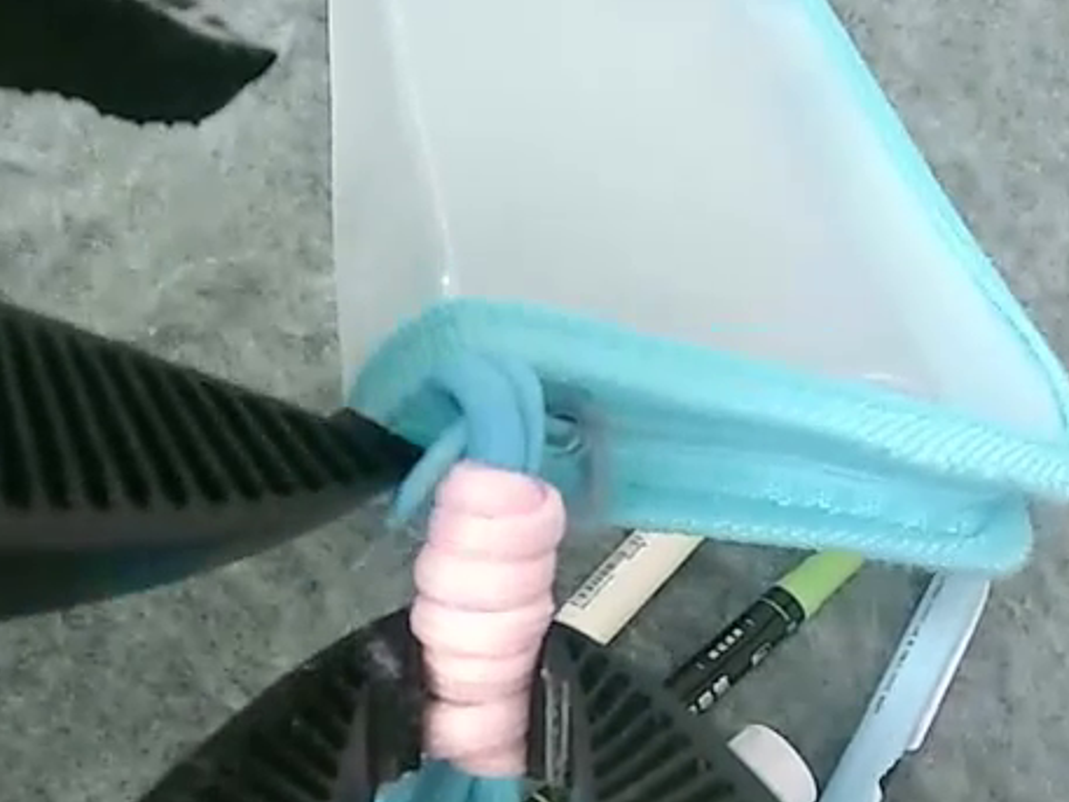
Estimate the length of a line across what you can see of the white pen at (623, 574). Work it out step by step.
Actual span ≈ 1.2 cm
Edges: (607, 559), (650, 599)
Apparent span = √((650 - 607)² + (599 - 559)²) = 59 px
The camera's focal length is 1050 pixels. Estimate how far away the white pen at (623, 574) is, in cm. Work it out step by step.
Depth = focal length · actual span / apparent span = 1050 · 1.2 / 59 = 21.4 cm
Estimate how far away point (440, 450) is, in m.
0.116
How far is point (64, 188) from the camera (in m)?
0.235
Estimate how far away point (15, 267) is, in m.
0.228
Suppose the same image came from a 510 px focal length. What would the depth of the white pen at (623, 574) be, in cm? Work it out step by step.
Depth = focal length · actual span / apparent span = 510 · 1.2 / 59 = 10.4 cm
